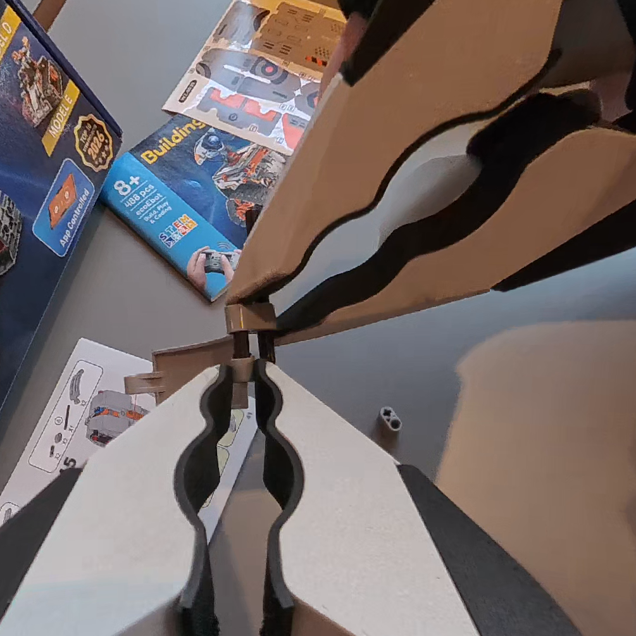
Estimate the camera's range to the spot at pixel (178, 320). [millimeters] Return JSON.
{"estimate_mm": 317}
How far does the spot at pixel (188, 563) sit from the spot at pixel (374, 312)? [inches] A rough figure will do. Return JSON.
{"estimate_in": 4}
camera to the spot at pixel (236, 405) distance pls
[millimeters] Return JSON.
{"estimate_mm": 156}
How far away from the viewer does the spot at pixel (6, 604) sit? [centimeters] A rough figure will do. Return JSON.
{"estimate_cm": 6}
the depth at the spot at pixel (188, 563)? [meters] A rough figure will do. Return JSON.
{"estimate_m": 0.07}
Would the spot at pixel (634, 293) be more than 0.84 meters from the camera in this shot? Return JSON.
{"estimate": false}
